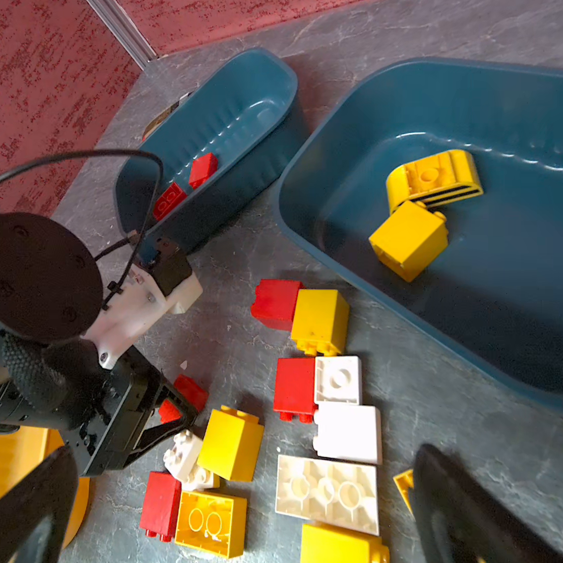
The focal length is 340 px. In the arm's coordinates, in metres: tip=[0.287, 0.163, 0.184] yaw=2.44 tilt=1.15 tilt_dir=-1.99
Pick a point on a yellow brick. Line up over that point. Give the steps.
Yellow brick: at (232, 439)
Spot straight below the gripper: (368, 495)
Error right in the picture ≈ -0.089 m
Error up in the picture ≈ 0.035 m
Picture right, in the arm's axes = (cos(yaw), sin(yaw)) = (cos(2.44), sin(2.44)) = (-0.764, 0.645)
Picture up, in the arm's axes = (-sin(yaw), cos(yaw)) = (-0.645, -0.764)
Move = error right · picture right + error up · picture up = -0.089 · (-0.764, 0.645) + 0.035 · (-0.645, -0.764) = (0.045, -0.084) m
Goal = tip + move = (0.287, 0.163) + (0.045, -0.084) = (0.332, 0.079) m
Distance to move = √(0.045² + (-0.084)²) = 0.095 m
Lined up before the move (within 0.02 m)? 0.095 ≥ 0.02, so no
